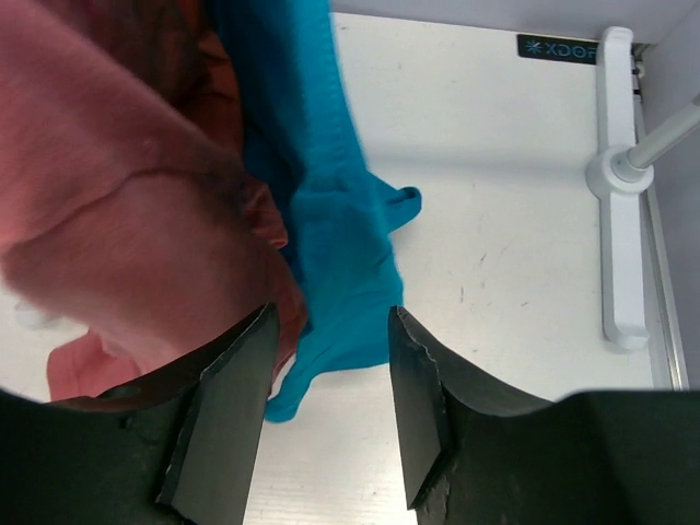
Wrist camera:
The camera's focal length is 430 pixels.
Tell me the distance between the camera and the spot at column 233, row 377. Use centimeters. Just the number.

9.7

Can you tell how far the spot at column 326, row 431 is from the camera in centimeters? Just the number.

37.9

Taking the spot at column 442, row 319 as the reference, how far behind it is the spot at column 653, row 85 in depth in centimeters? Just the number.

10.6

